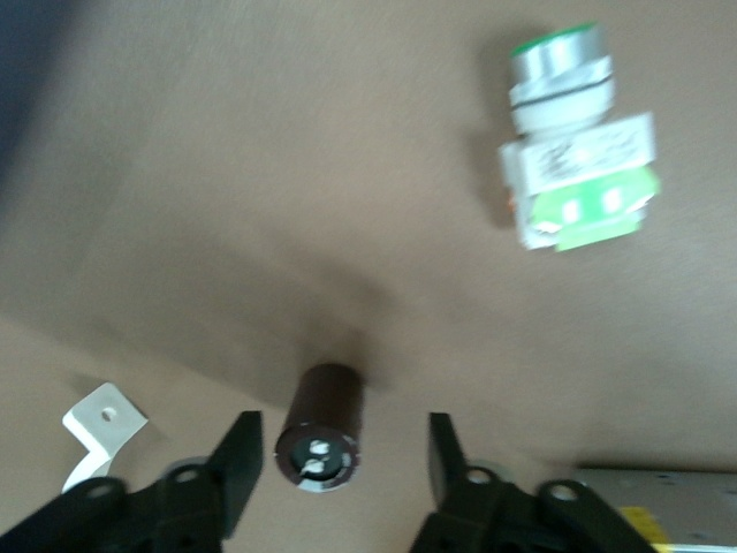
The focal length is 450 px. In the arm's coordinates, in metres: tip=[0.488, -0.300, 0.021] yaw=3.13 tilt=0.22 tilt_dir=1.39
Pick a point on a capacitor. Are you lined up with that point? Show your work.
Capacitor: pixel (323, 429)
Where the gripper would land: (344, 450)
Gap right in the image ≈ -0.006 m
Gap up in the image ≈ 0.015 m
Image right, in the arm's axes = (cos(yaw), sin(yaw)) = (cos(3.13), sin(3.13)) = (-1.000, 0.012)
Image up, in the arm's axes = (-sin(yaw), cos(yaw)) = (-0.012, -1.000)
Move = gap right × image right + gap up × image up = -0.006 × (-1.000, 0.012) + 0.015 × (-0.012, -1.000) = (0.006, -0.015) m
New position = tip + move = (0.488, -0.300) + (0.006, -0.015) = (0.494, -0.315) m
Length of the move = √(0.006² + (-0.015)²) = 0.016 m
Lined up (within 0.02 m)? 0.016 < 0.02, so yes
